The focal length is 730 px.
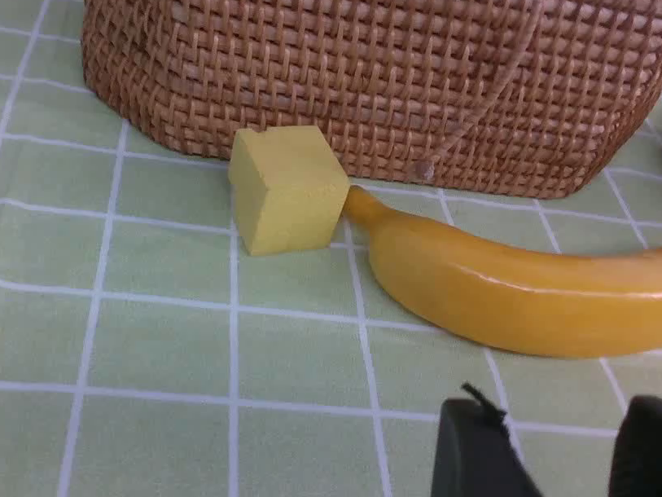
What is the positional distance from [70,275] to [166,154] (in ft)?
0.263

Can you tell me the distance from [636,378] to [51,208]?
232 millimetres

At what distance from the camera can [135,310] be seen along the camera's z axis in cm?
24.4

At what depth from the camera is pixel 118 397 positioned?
21.8 centimetres

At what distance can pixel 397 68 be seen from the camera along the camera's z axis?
0.943 feet

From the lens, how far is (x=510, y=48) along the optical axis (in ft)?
0.941

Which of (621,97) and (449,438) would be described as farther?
(621,97)

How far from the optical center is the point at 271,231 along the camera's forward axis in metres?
0.270

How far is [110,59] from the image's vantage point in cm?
30.2

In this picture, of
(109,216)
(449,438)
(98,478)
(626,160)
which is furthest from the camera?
(626,160)

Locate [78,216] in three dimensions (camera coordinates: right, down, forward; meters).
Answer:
(-0.094, -0.012, 0.267)

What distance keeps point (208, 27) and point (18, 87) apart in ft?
0.340

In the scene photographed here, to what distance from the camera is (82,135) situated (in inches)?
11.84

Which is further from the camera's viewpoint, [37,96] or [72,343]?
[37,96]

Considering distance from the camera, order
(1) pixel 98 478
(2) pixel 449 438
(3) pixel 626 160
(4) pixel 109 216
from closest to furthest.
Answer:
(2) pixel 449 438 < (1) pixel 98 478 < (4) pixel 109 216 < (3) pixel 626 160

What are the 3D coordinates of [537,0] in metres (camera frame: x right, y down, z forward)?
(0.073, -0.089, 0.274)

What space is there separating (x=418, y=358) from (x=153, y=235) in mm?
107

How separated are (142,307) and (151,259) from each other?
0.93 inches

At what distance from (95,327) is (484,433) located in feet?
0.535

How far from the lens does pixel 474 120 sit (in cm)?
30.7

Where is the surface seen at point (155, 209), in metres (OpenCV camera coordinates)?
(-0.068, -0.015, 0.281)

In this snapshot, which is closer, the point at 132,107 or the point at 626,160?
the point at 132,107

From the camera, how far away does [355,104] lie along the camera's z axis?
0.973ft
